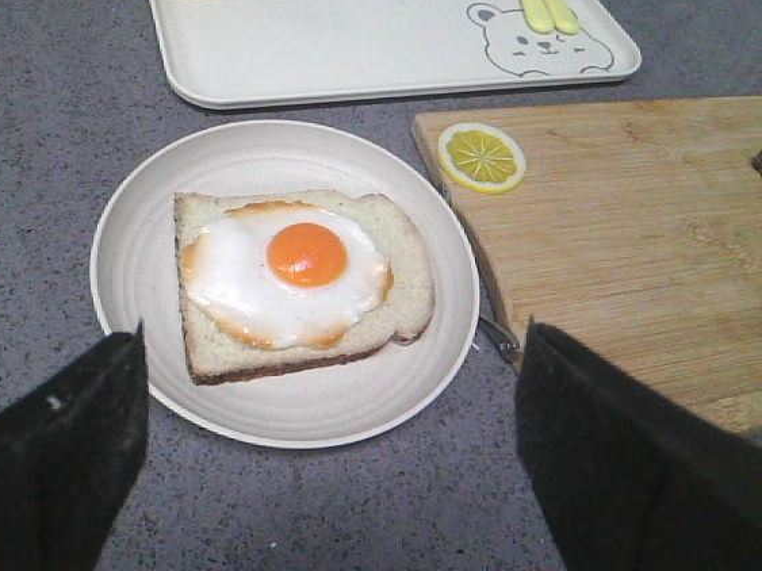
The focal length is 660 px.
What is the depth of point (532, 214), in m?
0.40
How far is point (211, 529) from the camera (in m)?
0.28
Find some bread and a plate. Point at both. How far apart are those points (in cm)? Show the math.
Bread: at (218, 357), depth ≈ 31.1 cm
Plate: at (339, 405), depth ≈ 32.0 cm
Offset in the image plane ≈ 6.2 cm
Depth offset = 32.0 - 31.1 = 0.9 cm
Distance = √(offset in the image plane² + depth offset²) = √(6.2² + 0.9²) = 6.3 cm
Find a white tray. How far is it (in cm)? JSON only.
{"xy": [339, 10], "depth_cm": 52.4}
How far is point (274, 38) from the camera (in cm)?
48.8
